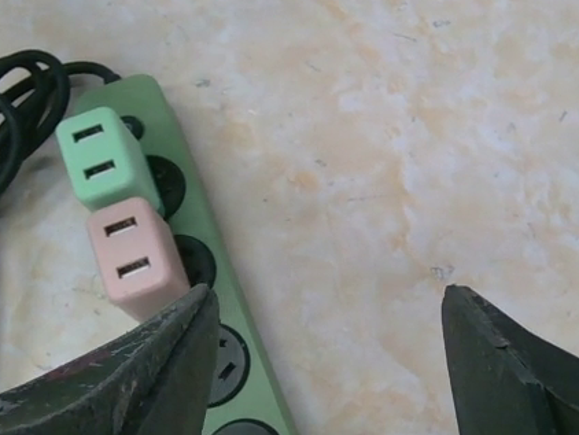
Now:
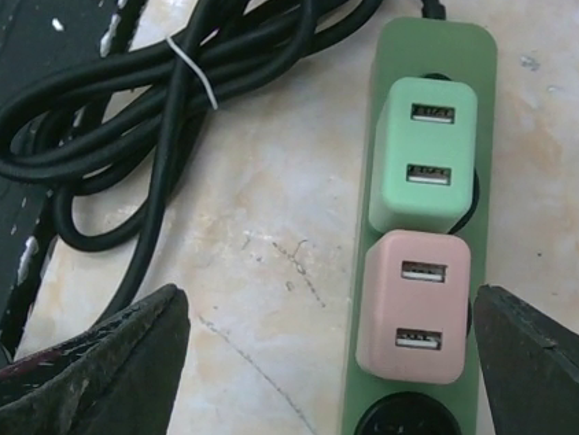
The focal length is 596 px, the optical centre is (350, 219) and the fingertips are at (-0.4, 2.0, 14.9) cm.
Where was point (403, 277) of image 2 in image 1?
[110, 238]
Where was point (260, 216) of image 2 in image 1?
[55, 276]
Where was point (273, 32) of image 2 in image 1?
out of view
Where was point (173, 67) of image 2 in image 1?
out of view
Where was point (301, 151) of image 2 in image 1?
[66, 219]
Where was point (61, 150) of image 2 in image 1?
out of view
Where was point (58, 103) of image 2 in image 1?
out of view
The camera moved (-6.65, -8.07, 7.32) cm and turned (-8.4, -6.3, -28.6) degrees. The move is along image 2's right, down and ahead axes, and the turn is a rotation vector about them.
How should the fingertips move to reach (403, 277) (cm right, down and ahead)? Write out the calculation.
Match in image 1: (110, 238)
Lens distortion: small
Corrected for the turn = (110, 238) rotated by (8.4, 6.3, 28.6) degrees = (218, 55)
Parallax in y = 55 - 277 = -222 px
Pixels from centre = 55 - 219 = -164 px
Depth = (focal length * move down - pixels from centre * move ahead) / parallax = (596 * (-8.07) - (-164) * 7.32) / (-222) = (-4809.72 - (-1200.48)) / (-222) = -3609.24 / (-222) = 16.3 cm
Right of the camera = (x - centre x) * depth / focal length = (403 - 350) * 16.3 / 596 = 1.4 cm
Down from the camera = (y - centre y) * depth / focal length = (277 - 219) * 16.3 / 596 = 1.6 cm
Offset = (right, down, depth) - fingertips = (1.4, 1.6, 16.3) - (-0.4, 2.0, 14.9) = (1.8, -0.4, 1.4) cm
Is that point where the fingertips would close? maybe
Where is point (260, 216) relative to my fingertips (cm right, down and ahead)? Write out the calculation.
Match in image 1: (55, 276)
Lens distortion: small
Corrected for the turn = (55, 276) rotated by (8.4, 6.3, 28.6) degrees = (156, 64)
Parallax in y = 64 - 216 = -152 px
Pixels from centre = 64 - 219 = -155 px
Depth = (focal length * move down - pixels from centre * move ahead) / parallax = (596 * (-8.07) - (-155) * 7.32) / (-152) = (-4809.72 - (-1134.6)) / (-152) = -3675.12 / (-152) = 24.2 cm
Right of the camera = (x - centre x) * depth / focal length = (260 - 350) * 24.2 / 596 = -3.7 cm
Down from the camera = (y - centre y) * depth / focal length = (216 - 219) * 24.2 / 596 = -0.1 cm
Offset = (right, down, depth) - fingertips = (-3.7, -0.1, 24.2) - (-0.4, 2.0, 14.9) = (-3.3, -2.1, 9.3) cm
Is that point where the fingertips would close? no
